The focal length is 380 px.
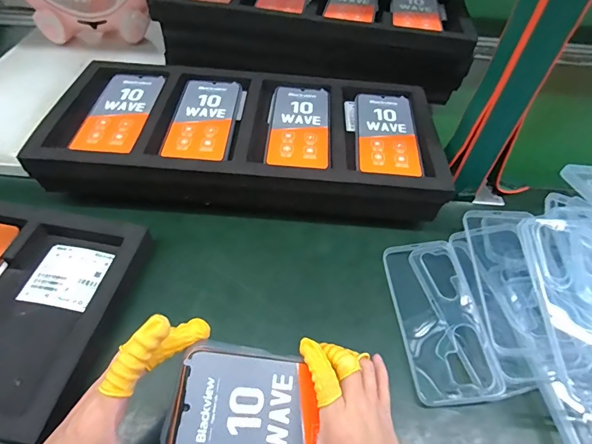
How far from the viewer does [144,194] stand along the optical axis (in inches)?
19.16

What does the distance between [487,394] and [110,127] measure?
510 millimetres

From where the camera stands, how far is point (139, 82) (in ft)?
1.790

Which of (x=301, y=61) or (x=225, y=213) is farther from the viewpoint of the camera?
(x=301, y=61)

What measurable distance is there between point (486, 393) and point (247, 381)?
23.0cm

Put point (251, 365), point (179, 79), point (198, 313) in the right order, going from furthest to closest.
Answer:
point (179, 79)
point (198, 313)
point (251, 365)

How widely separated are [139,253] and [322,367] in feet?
0.790

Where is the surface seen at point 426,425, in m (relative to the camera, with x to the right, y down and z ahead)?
(0.119, 0.186, 0.350)

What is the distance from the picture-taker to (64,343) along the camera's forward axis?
14.17 inches

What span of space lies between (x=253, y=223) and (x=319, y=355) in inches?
8.66

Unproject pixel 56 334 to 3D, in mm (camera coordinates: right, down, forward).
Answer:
(-230, 109, 369)

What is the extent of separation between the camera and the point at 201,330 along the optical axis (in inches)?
11.03

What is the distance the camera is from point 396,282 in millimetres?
441

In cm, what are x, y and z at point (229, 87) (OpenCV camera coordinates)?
(-9.5, -19.3, 54.9)

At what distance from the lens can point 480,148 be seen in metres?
0.458

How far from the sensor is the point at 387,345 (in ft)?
1.315

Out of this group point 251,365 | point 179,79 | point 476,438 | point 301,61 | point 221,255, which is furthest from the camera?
point 301,61

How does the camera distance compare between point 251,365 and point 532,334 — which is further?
point 532,334

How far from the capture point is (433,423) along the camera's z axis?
351 millimetres

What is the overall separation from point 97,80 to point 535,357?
628 mm

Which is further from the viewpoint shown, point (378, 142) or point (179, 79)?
point (179, 79)

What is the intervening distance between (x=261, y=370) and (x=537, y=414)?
0.273m

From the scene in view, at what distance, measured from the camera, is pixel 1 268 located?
0.419 meters
